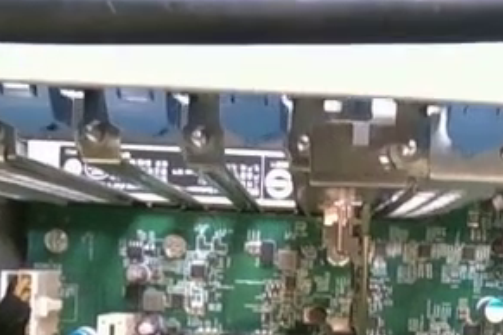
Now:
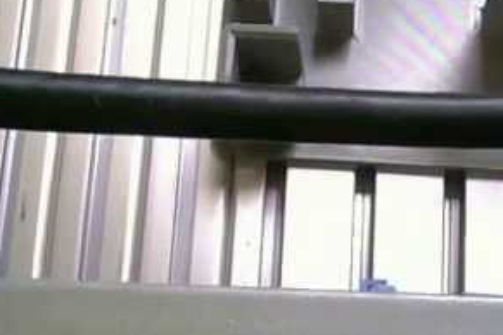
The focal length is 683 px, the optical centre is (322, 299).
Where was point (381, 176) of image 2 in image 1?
out of view
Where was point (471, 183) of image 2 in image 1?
out of view
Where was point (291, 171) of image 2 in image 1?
out of view
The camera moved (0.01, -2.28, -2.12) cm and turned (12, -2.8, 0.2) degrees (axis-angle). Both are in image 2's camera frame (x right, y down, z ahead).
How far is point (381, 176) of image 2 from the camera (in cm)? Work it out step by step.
Same point in image 1: out of view, so can't triangulate
Depth ≈ 30.0 cm
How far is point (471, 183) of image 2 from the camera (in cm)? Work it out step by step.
Same point in image 1: out of view, so can't triangulate
Depth ≈ 30.0 cm
